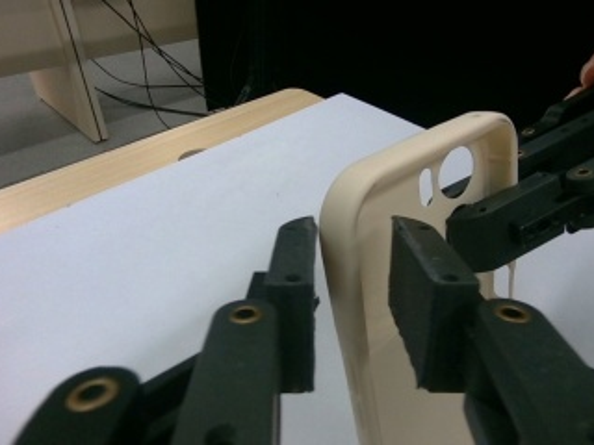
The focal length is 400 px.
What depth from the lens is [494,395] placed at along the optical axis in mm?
63

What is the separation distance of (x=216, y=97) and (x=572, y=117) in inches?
61.81

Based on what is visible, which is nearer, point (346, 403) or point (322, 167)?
point (346, 403)

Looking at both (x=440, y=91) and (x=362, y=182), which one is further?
(x=440, y=91)

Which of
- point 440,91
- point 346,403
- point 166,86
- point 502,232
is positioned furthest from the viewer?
point 166,86

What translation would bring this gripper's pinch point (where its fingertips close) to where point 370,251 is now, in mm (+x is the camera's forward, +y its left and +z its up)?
(9, -6, -1)

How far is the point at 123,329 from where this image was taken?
285mm

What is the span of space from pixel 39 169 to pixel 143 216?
1.452 metres

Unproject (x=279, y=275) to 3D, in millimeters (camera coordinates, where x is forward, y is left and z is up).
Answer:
(80, 3, -10)

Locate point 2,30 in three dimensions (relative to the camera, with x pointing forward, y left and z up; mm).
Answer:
(1322, 926, 608)

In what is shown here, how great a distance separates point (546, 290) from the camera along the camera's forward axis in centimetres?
33.2

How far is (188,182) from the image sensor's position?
41.7 centimetres

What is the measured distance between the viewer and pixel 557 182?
132 mm

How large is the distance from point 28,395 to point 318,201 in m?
0.271

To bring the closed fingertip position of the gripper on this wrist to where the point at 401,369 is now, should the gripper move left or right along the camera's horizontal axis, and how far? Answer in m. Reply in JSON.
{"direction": "right", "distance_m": 0.024}

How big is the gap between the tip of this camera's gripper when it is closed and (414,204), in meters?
0.030

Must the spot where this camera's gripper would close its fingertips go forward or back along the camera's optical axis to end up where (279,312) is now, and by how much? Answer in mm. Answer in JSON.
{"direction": "back", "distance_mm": 36}

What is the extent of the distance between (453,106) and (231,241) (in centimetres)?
88.7

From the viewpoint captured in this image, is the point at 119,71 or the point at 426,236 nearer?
the point at 426,236

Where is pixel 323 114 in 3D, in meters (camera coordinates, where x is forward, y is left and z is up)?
(0.546, -0.038, 0.148)

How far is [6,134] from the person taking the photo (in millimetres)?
1727

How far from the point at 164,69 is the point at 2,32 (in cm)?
96.7

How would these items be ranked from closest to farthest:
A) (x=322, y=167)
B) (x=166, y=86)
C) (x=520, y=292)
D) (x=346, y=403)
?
(x=346, y=403)
(x=520, y=292)
(x=322, y=167)
(x=166, y=86)

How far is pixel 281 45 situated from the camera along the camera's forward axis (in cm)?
140.2

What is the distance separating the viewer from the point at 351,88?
4.154 ft

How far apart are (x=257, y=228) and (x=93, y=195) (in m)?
0.161

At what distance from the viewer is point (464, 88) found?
991 millimetres
